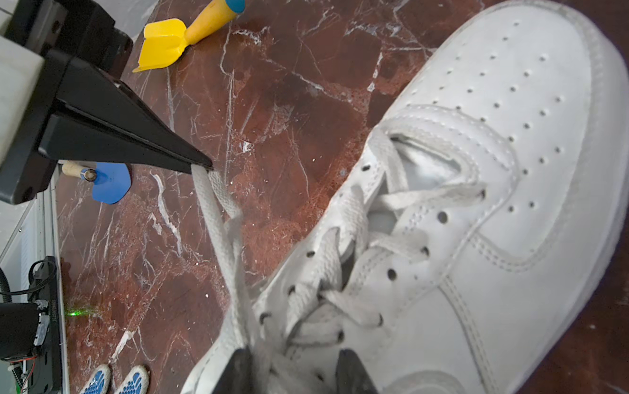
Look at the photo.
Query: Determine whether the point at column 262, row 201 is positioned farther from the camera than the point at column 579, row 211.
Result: yes
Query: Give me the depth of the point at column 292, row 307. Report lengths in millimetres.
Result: approx. 102 mm
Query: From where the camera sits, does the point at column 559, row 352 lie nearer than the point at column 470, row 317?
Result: no
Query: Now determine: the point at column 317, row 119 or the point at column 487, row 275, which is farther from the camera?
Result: the point at column 317, row 119
